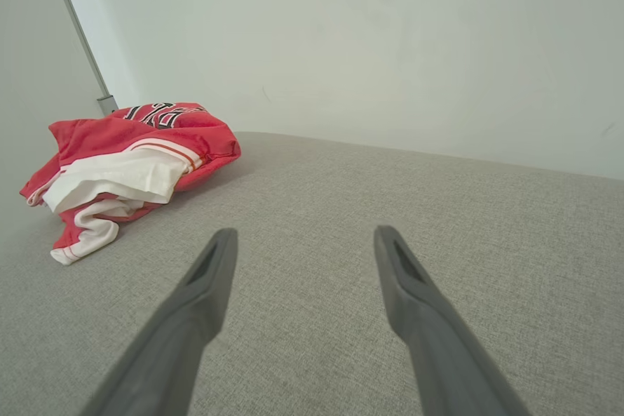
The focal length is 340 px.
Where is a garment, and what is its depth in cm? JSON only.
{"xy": [135, 155], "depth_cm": 35.9}
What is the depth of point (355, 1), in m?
0.530
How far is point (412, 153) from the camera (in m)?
0.407
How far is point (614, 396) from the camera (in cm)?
14.7
